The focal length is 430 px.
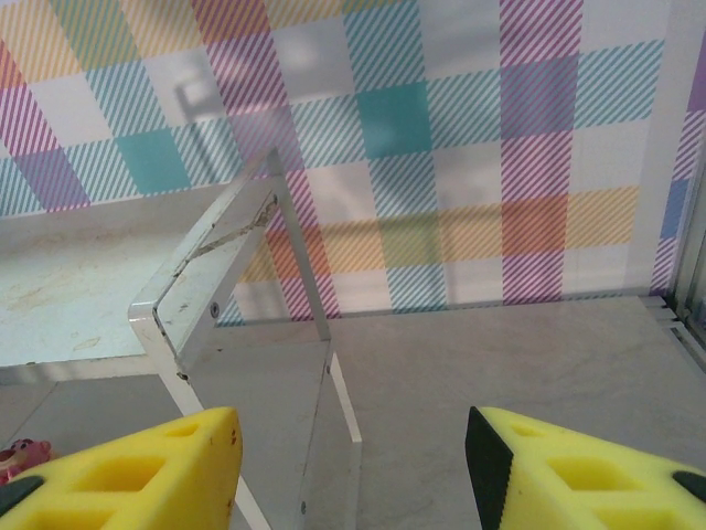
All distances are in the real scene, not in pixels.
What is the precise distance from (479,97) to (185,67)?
372mm

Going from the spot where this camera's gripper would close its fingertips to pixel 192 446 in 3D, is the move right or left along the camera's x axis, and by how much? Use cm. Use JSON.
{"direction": "left", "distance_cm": 2.7}

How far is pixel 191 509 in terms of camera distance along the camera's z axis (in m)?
0.066

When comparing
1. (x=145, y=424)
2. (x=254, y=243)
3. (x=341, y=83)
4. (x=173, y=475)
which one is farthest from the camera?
(x=341, y=83)

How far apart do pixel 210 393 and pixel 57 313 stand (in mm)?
199

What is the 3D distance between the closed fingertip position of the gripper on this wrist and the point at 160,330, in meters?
0.103

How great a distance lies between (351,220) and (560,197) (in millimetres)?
292

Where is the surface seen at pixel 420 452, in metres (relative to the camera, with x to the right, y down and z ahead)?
(0.082, 0.209, 0.487)

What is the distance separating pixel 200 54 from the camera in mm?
539

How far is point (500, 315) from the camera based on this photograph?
655mm

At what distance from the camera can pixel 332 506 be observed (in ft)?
1.488

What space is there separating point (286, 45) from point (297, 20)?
0.031 metres

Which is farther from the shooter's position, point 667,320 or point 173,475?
point 667,320

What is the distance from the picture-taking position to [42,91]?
586mm

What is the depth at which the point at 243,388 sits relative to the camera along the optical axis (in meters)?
0.394

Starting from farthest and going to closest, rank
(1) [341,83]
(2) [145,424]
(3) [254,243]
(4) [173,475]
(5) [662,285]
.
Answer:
(5) [662,285] > (1) [341,83] > (2) [145,424] > (3) [254,243] > (4) [173,475]

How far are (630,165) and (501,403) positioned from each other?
0.350 meters

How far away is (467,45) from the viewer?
1.649ft

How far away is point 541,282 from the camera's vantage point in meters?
0.661

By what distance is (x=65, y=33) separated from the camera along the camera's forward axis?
1.780ft

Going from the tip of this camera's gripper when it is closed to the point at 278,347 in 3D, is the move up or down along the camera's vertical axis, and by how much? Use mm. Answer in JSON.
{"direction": "down", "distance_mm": 46}

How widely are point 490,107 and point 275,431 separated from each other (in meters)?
0.448

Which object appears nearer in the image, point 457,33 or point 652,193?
point 457,33

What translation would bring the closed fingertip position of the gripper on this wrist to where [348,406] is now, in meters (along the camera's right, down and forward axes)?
(-0.001, 0.122, 0.392)

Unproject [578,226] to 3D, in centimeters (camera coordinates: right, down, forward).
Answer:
(32.6, -5.6, 60.9)

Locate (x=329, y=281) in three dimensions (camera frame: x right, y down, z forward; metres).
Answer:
(-0.030, 0.023, 0.701)

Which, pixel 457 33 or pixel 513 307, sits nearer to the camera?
pixel 457 33
